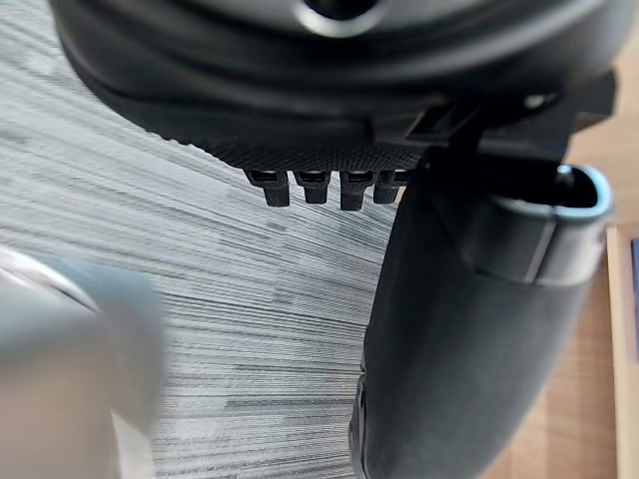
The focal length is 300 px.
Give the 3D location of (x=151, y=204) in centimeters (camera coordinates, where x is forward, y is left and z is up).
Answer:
(57.9, 35.2, 9.6)

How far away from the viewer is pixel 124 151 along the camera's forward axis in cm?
55.6

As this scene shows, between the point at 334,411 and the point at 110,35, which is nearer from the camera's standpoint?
the point at 110,35

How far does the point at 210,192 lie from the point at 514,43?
2.244 feet

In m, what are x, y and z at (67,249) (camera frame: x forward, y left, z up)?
(0.498, 0.445, 0.006)

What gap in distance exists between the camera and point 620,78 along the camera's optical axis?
0.425m

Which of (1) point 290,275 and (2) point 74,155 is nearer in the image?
(2) point 74,155

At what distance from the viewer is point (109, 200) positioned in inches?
21.11

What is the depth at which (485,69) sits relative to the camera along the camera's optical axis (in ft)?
0.132

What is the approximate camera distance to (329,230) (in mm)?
823

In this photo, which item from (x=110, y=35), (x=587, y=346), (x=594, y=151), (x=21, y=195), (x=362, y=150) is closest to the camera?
(x=110, y=35)

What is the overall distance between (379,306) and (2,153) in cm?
67.2

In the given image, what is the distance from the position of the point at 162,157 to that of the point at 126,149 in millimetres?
59

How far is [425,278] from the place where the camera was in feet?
0.175

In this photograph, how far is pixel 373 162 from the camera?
0.228ft

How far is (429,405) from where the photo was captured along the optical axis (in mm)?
57

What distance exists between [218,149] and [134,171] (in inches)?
24.33

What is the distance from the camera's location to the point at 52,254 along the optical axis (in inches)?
19.12

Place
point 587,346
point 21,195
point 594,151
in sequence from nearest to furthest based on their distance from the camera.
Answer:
point 21,195, point 594,151, point 587,346

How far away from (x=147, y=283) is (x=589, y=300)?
1.006m

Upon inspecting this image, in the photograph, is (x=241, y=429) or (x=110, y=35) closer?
(x=110, y=35)

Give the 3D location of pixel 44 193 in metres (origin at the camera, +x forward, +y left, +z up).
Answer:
(0.483, 0.472, 0.099)

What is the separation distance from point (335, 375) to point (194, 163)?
61.8 centimetres
